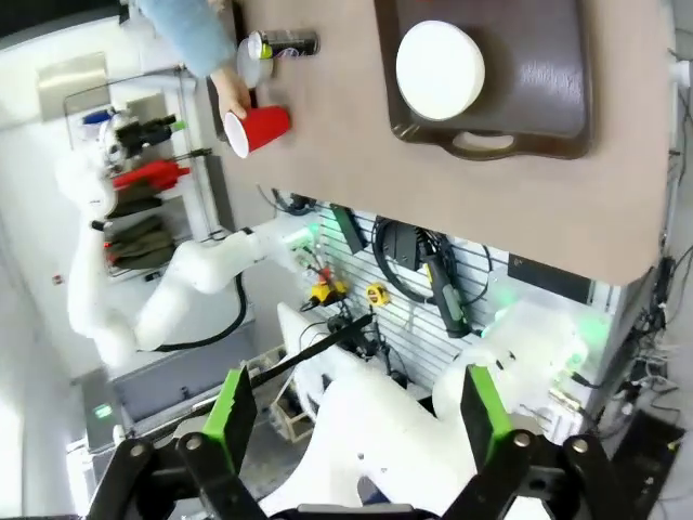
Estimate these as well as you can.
I need to know if the surface at 658,393 is closer than 50 cm to the camera. (Y/N)
Answer: N
I need to know if the surface at 61,276 is closer than 600 cm to the camera. (Y/N)
Answer: Y
I need to know if the surface at 292,323 is closer than 200 cm to the camera. (Y/N)
Answer: Y
I need to know if the surface at 604,399 is closer than 40 cm to the camera. (Y/N)
Answer: N
